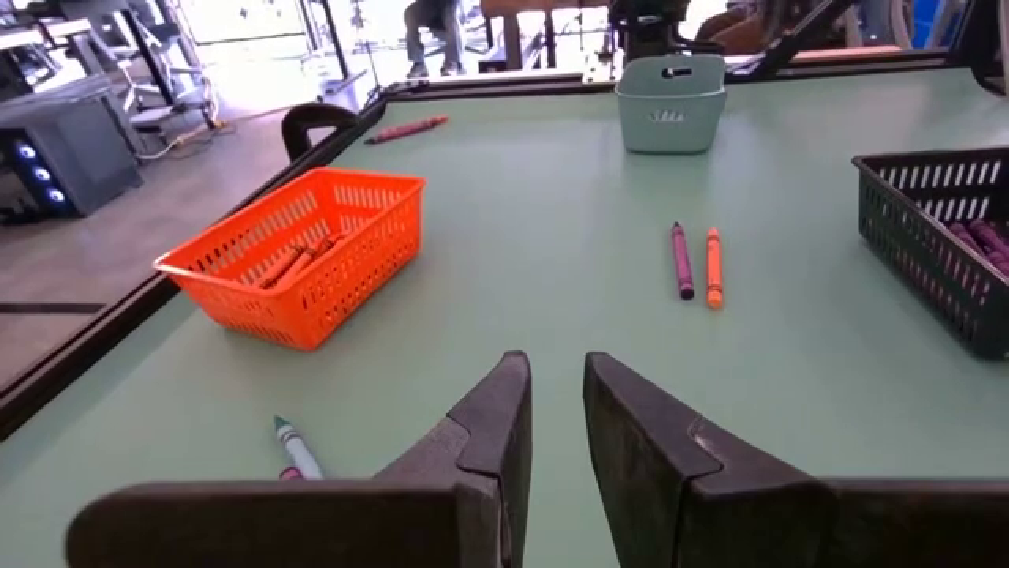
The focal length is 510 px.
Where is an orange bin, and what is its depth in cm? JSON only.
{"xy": [358, 205], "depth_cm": 43.7}
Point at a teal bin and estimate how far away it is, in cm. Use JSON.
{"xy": [664, 81], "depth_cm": 62.0}
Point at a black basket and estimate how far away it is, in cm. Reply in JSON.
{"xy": [926, 190], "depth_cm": 34.8}
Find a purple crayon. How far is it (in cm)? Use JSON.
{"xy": [681, 257], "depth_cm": 36.9}
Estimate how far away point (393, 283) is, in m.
0.40
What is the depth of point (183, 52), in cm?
348.7
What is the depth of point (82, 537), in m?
0.04
